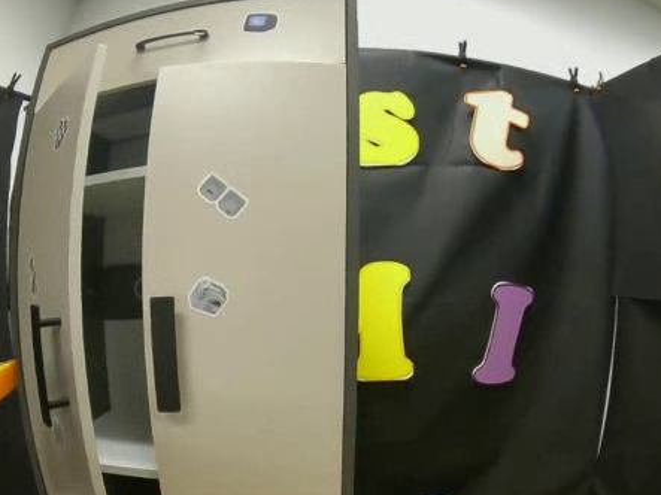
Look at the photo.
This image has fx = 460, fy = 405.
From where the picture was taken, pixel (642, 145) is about 38 in away.
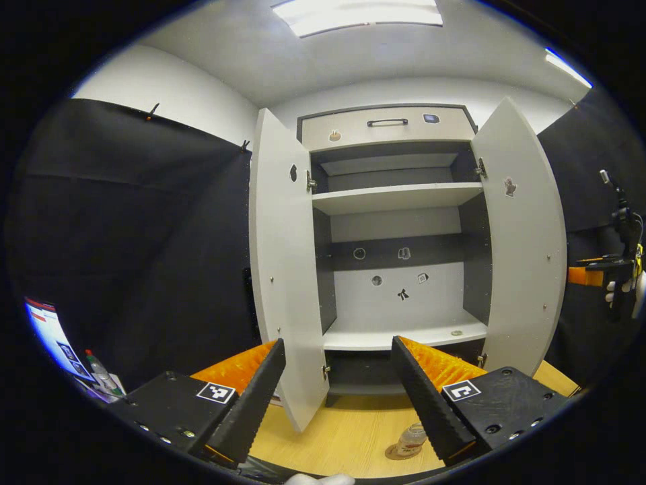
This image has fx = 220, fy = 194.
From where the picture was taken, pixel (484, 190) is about 16 in away.
